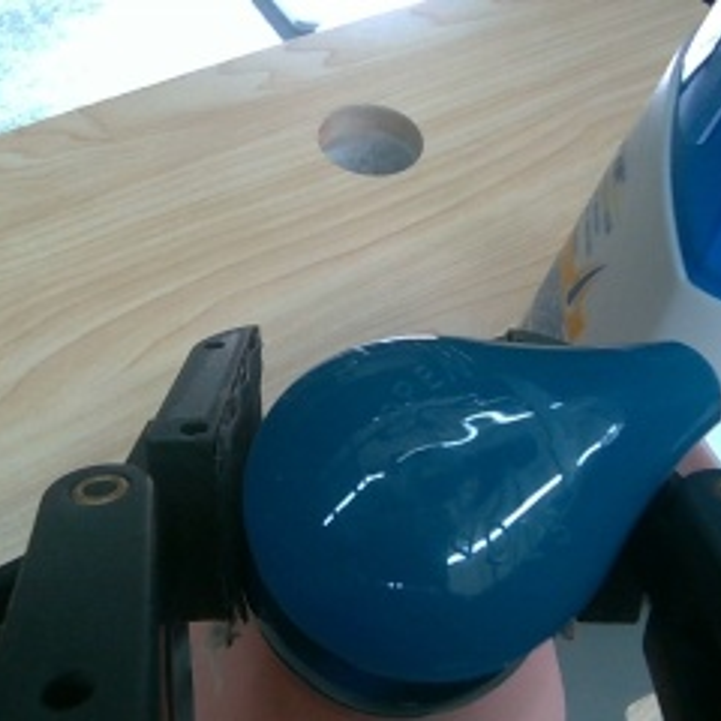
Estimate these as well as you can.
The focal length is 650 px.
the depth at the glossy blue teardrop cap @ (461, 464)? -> Roughly 72mm.
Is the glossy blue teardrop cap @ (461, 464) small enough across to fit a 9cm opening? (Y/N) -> Y.
